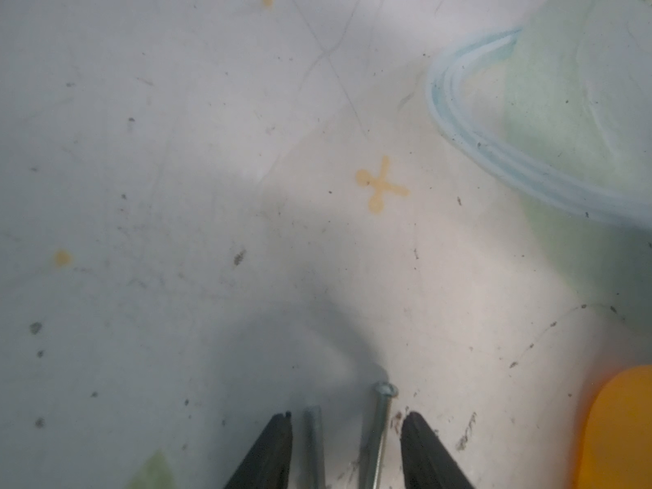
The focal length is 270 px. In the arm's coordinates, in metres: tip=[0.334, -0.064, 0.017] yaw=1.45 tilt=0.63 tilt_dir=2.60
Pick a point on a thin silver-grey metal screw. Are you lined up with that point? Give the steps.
Thin silver-grey metal screw: at (385, 389)
Where the gripper would land if it went straight down: (340, 407)
Error right in the picture ≈ 0.019 m
Error up in the picture ≈ 0.004 m
Picture right, in the arm's axes = (cos(yaw), sin(yaw)) = (cos(1.45), sin(1.45)) = (0.121, 0.993)
Picture up, in the arm's axes = (-sin(yaw), cos(yaw)) = (-0.993, 0.121)
Move = error right × picture right + error up × picture up = 0.019 × (0.121, 0.993) + 0.004 × (-0.993, 0.121) = (-0.002, 0.019) m
Target = tip + move = (0.334, -0.064) + (-0.002, 0.019) = (0.332, -0.045) m
Distance to move = √((-0.002)² + 0.019²) = 0.019 m
Lined up (within 0.02 m)? 0.019 < 0.02, so yes
